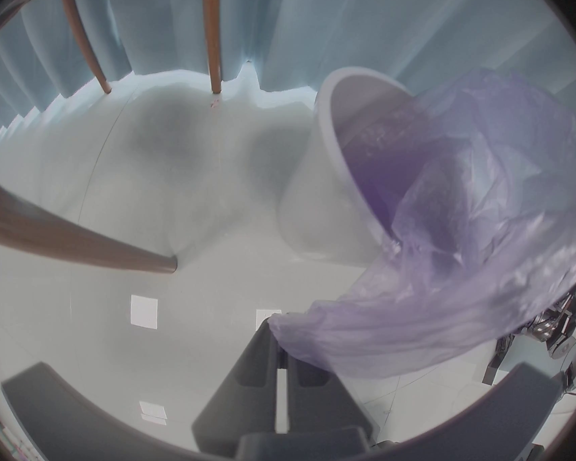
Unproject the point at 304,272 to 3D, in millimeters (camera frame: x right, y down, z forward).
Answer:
(32, 82, 331)

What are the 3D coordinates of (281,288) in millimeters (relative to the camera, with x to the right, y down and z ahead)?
(-11, 107, 315)

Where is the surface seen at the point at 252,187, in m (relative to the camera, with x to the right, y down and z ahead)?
(-0.069, -0.085, 0.334)

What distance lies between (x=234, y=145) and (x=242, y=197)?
0.399 ft

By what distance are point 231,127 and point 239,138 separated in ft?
0.117

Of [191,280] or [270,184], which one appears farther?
[270,184]

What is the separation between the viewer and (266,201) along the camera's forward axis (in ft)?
1.102

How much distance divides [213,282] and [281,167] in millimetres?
265

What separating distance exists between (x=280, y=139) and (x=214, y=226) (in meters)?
0.241

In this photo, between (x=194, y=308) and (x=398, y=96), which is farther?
(x=194, y=308)

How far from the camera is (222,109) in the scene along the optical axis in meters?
0.345

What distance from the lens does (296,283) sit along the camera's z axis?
32.3cm

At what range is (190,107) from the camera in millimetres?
325

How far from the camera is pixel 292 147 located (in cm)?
37.2

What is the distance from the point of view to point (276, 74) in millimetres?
307

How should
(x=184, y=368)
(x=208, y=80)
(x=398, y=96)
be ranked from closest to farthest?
1. (x=398, y=96)
2. (x=184, y=368)
3. (x=208, y=80)

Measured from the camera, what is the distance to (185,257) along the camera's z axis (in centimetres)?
28.1

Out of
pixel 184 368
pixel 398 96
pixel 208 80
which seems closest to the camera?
pixel 398 96

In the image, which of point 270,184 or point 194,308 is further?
point 270,184

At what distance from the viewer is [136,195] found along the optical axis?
0.880 feet

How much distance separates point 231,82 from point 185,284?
19.88 inches

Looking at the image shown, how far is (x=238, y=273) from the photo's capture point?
11.82 inches

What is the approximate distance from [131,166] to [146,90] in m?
0.250
